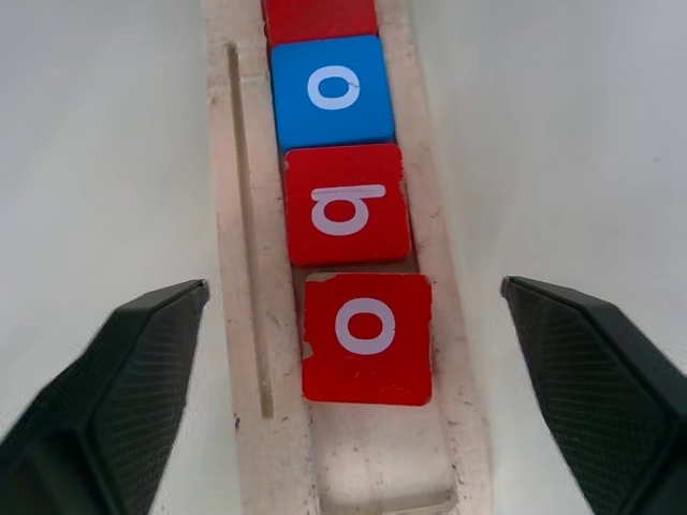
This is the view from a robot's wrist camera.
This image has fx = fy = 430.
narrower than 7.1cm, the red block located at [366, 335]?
yes
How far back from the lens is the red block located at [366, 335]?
9.8cm
